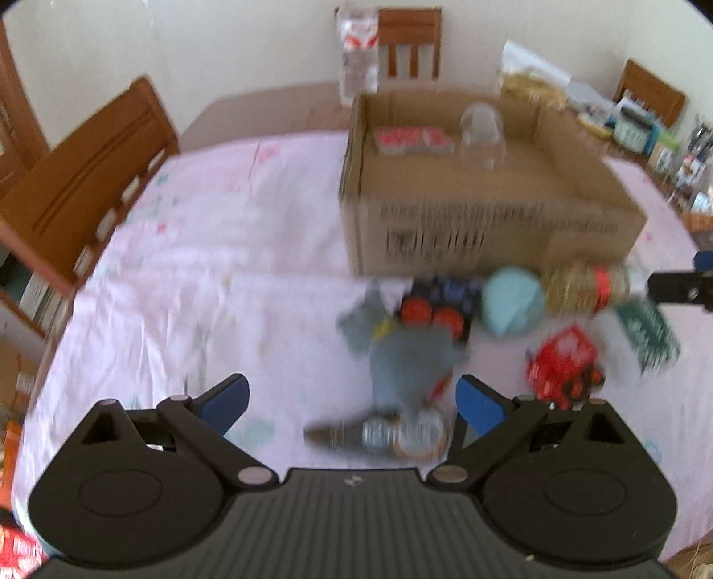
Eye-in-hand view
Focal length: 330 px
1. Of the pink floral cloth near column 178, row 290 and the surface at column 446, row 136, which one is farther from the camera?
surface at column 446, row 136
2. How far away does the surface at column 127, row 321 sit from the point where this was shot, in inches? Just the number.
9.7
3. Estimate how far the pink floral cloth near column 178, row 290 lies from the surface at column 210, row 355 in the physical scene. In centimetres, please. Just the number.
7.9
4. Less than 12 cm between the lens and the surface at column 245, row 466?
yes
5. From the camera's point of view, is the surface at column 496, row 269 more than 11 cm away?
yes
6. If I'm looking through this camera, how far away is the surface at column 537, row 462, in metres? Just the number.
0.058
